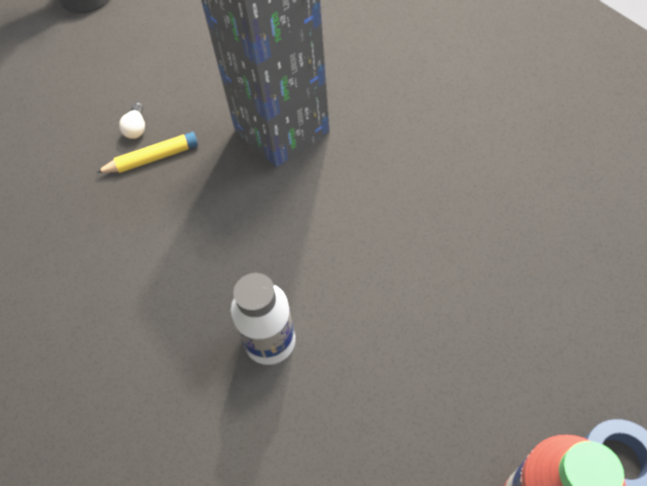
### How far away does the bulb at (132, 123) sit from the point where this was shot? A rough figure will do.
About 65 cm.

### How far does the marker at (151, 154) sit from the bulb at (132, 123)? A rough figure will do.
About 4 cm apart.

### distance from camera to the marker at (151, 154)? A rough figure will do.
64 cm or so.

